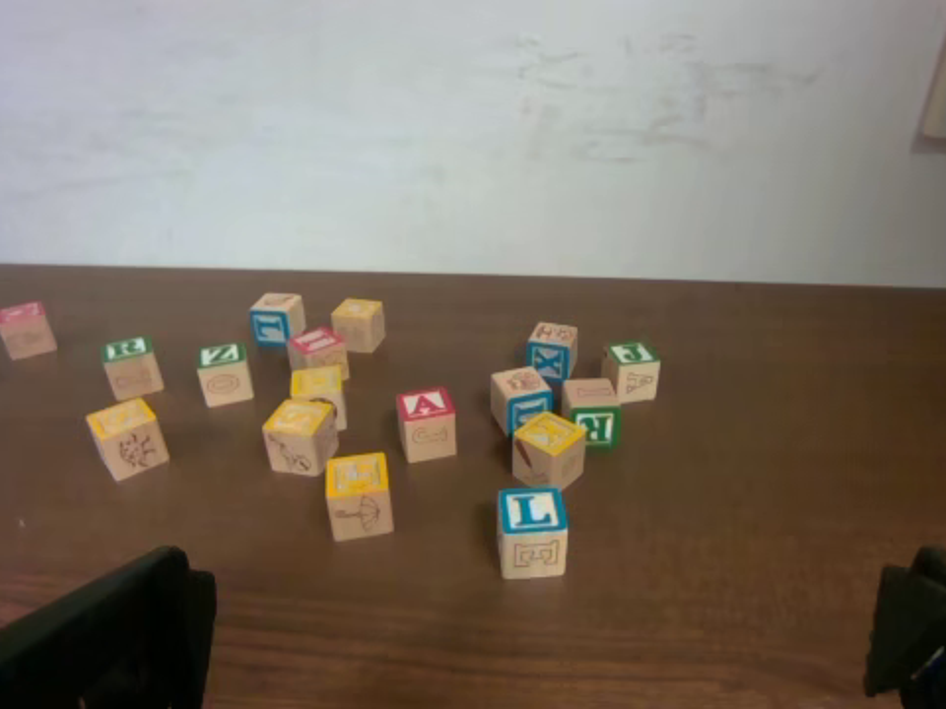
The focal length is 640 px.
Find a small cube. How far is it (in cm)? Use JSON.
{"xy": [123, 424], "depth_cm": 35.8}
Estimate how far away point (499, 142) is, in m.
0.568
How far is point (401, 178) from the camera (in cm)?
58.6
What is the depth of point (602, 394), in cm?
38.8
